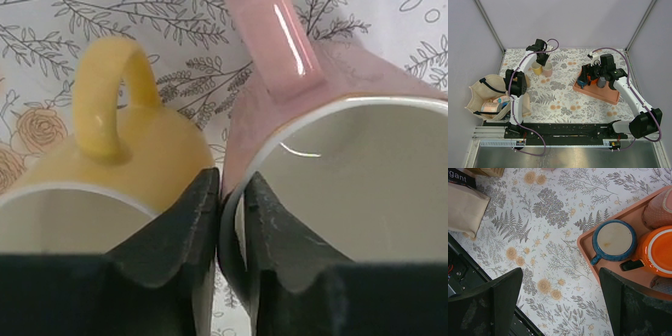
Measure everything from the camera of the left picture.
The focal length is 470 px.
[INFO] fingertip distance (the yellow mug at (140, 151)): 4cm.
